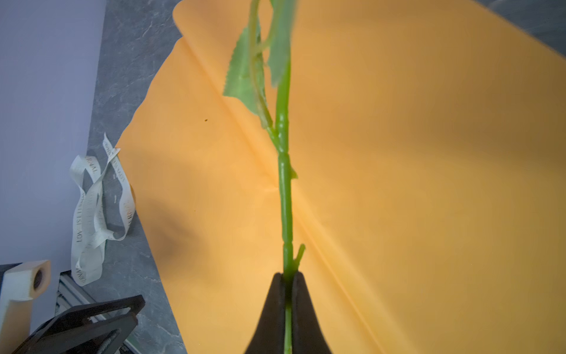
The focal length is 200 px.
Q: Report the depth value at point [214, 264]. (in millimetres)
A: Approximately 307 mm.
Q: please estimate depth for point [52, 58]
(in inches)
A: Approximately 18.0 in.
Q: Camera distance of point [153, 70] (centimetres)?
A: Approximately 39.2 cm.
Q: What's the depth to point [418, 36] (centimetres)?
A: Approximately 19.2 cm.
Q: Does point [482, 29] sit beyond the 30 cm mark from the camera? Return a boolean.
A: False
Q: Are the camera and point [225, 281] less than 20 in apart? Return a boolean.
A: True
